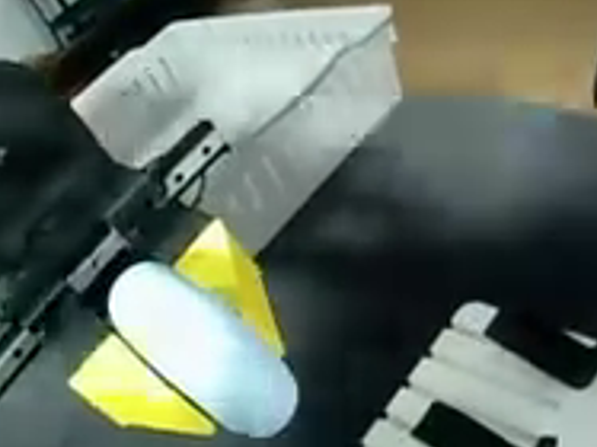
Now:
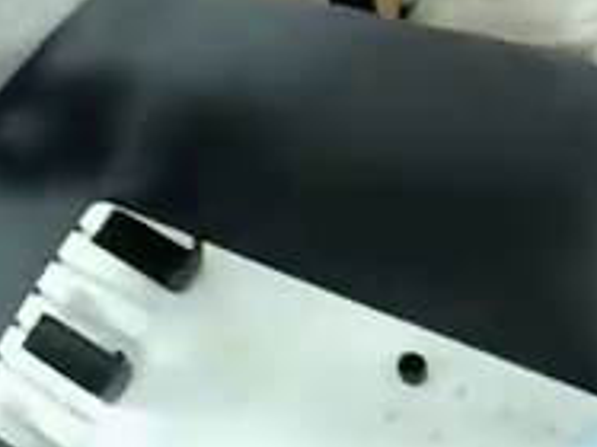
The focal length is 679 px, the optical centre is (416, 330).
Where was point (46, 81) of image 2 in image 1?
[363, 185]
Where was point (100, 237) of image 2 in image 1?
[492, 334]
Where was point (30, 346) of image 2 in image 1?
[422, 437]
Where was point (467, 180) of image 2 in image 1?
out of view
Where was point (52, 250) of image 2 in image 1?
[422, 347]
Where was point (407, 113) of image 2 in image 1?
out of view
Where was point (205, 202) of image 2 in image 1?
[584, 304]
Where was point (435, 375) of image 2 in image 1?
out of view
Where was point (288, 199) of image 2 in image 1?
out of view
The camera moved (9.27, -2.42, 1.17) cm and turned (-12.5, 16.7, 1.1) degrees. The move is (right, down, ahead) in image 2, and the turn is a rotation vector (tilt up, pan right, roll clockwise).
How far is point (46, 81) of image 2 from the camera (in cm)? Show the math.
In image 1: (363, 185)
Lens distortion: too large to triangulate
Depth by eye: about 39.8 cm
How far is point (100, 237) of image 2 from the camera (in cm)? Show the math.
In image 1: (492, 334)
Lens distortion: too large to triangulate
Depth by eye: about 29.1 cm
